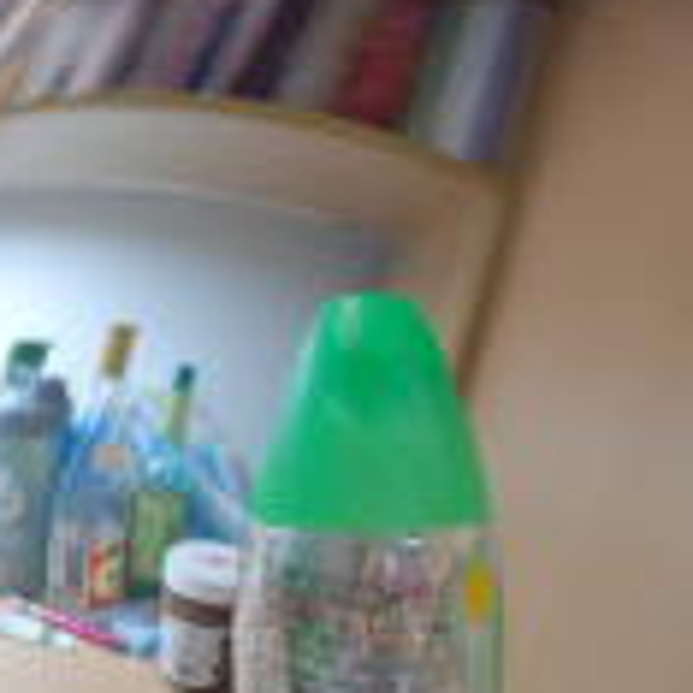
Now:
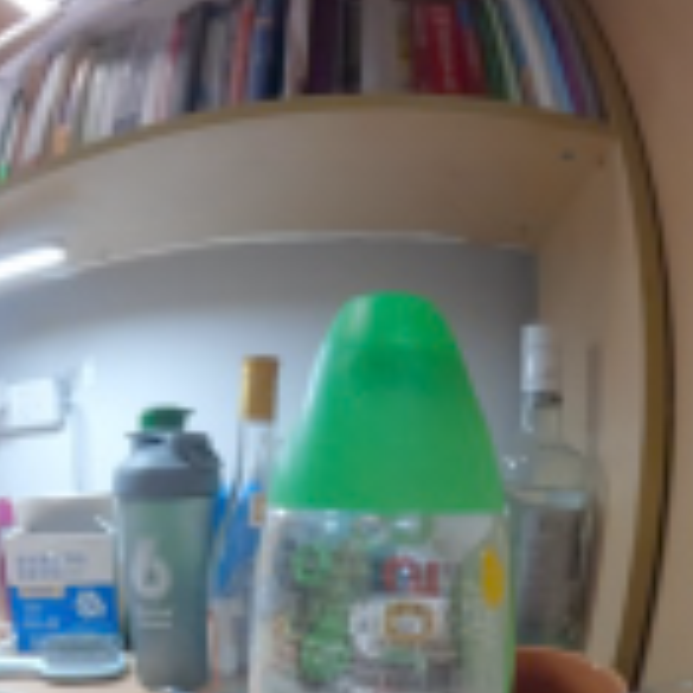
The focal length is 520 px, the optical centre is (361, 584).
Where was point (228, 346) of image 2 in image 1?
[95, 270]
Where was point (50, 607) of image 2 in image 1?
out of view
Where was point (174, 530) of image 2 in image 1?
[30, 462]
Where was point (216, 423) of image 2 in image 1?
[70, 341]
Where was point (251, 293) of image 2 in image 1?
[129, 222]
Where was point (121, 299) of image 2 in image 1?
[11, 211]
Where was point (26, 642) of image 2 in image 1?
out of view
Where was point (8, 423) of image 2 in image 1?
out of view
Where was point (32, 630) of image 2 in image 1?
out of view
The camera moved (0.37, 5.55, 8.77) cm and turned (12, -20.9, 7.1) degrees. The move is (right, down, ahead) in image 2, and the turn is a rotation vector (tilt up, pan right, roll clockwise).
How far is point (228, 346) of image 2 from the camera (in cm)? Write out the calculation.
In image 1: (95, 270)
Lens distortion: too large to triangulate
Estimated depth ≈ 62.4 cm
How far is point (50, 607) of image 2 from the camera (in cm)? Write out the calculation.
In image 1: out of view, so can't triangulate
Estimated depth ≈ 46.1 cm
